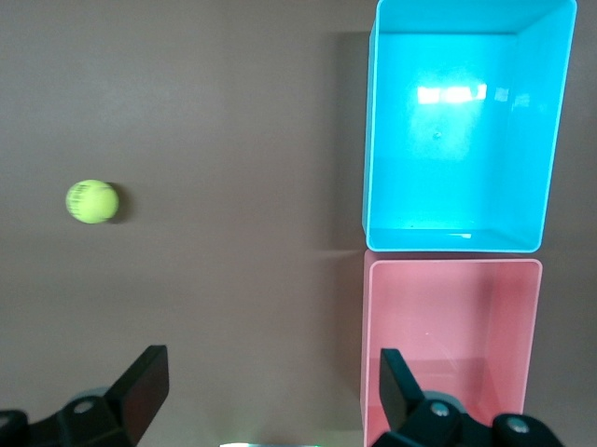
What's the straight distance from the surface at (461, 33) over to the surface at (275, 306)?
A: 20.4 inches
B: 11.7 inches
A
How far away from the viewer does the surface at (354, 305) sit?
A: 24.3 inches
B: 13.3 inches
A
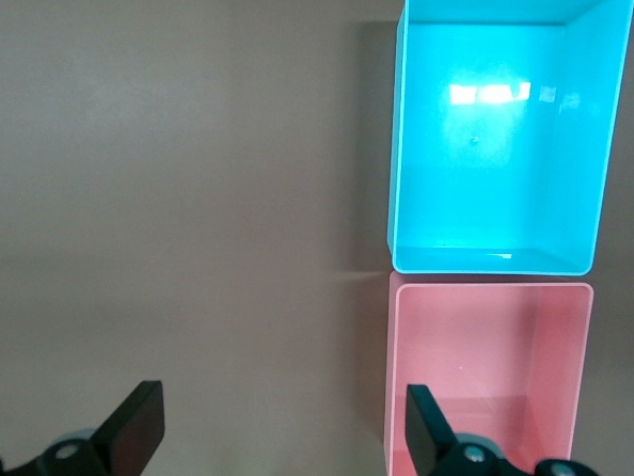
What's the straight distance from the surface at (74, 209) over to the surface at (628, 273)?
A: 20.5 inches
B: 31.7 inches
B
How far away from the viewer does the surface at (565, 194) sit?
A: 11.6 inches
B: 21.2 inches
B
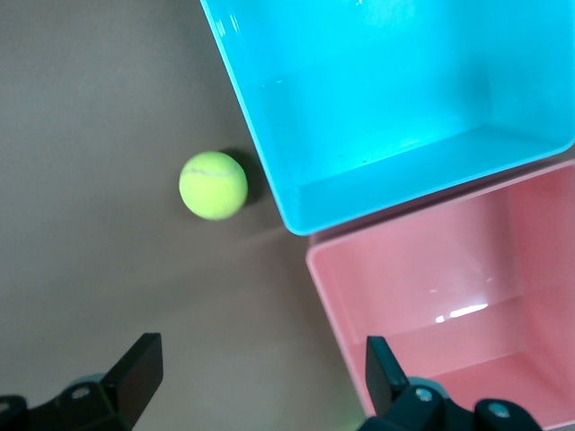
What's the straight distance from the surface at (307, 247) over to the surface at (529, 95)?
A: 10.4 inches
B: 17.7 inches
A
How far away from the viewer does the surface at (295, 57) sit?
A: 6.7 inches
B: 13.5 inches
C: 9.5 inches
B
